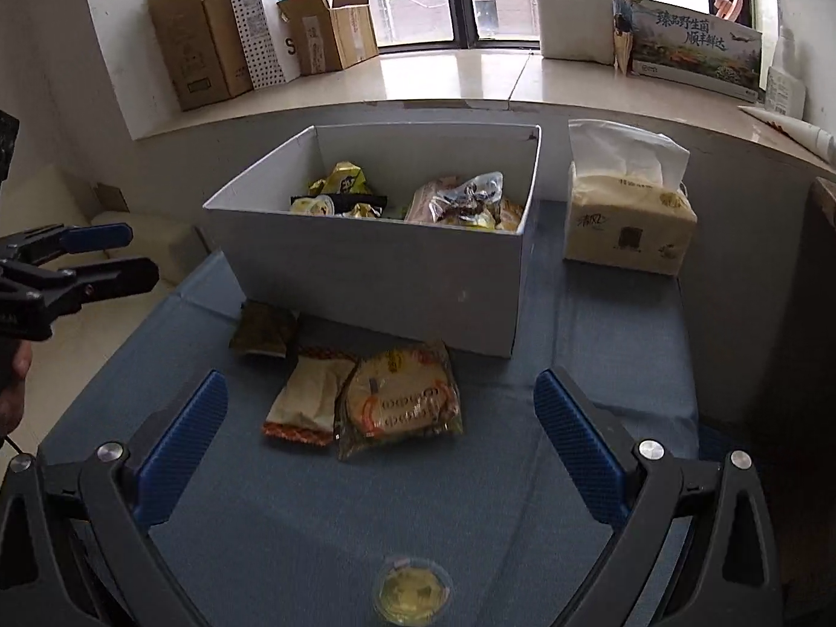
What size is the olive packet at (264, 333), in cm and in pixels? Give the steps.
Physical span ≈ 4.7 cm
Endpoints: (258, 355), (272, 305)
Span in pixels = √((272 − 258)² + (355 − 305)²) = 52 px
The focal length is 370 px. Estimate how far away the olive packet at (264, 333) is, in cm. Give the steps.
Depth = focal length × physical span / span in pixels = 370 × 4.7 / 52 = 33.4 cm
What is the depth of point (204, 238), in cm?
91.9
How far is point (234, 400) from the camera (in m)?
0.293
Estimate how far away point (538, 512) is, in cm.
18.1
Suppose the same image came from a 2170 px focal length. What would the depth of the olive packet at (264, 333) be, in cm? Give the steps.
Depth = focal length × physical span / span in pixels = 2170 × 4.7 / 52 = 196.1 cm
